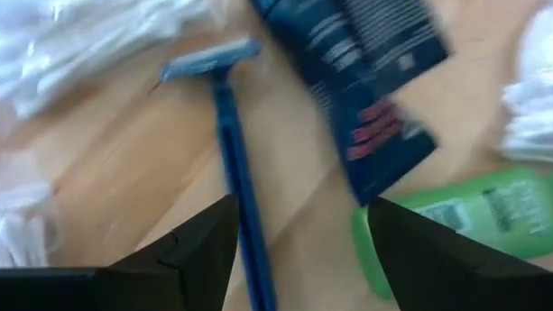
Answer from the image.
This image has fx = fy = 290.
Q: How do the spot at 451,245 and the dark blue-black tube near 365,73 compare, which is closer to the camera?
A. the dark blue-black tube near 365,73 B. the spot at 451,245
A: B.
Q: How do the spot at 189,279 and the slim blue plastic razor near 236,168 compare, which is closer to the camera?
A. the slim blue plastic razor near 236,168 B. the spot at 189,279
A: B.
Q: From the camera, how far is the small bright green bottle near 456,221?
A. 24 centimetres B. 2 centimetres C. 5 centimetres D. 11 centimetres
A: D.
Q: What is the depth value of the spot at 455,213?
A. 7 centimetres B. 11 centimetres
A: B.
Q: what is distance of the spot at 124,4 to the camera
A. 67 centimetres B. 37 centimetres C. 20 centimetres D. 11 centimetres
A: D.
